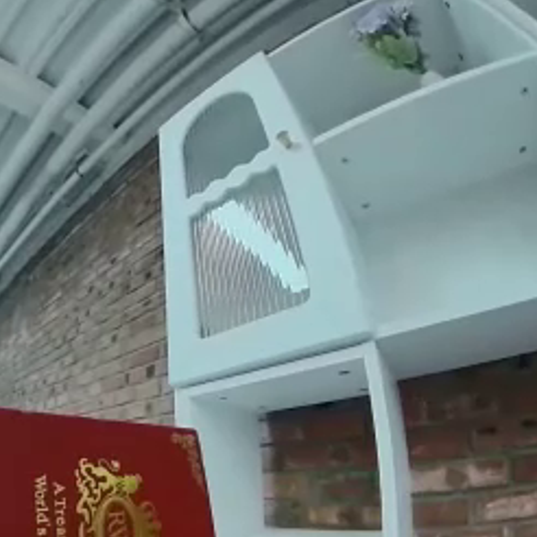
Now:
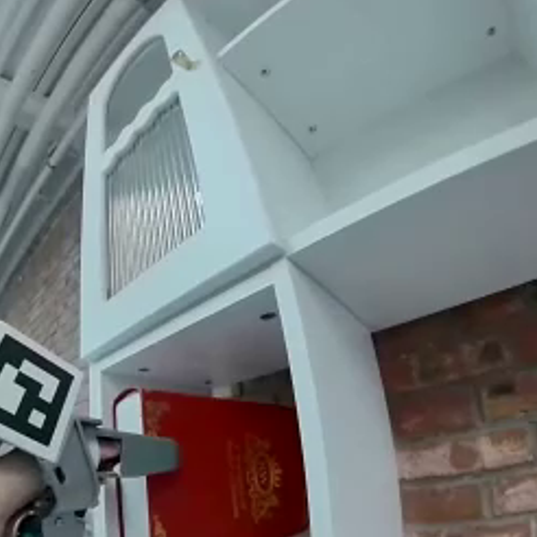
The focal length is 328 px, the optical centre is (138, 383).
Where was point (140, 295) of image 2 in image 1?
[236, 343]
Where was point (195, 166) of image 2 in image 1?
[298, 243]
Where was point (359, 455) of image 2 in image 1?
[401, 475]
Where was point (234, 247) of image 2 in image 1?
[338, 326]
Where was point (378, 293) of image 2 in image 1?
[422, 365]
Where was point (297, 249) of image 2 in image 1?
[383, 336]
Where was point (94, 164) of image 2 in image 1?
[178, 207]
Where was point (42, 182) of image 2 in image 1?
[67, 188]
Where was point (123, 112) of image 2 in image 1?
[204, 160]
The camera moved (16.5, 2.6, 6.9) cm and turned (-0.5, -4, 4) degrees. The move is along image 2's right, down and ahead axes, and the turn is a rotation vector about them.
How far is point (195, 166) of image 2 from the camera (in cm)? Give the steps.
Same point in image 1: (298, 243)
Lens distortion: too large to triangulate
Estimated depth: about 30.4 cm
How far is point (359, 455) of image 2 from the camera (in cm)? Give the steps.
Same point in image 1: (401, 475)
Lens distortion: too large to triangulate
Estimated depth: about 23.3 cm
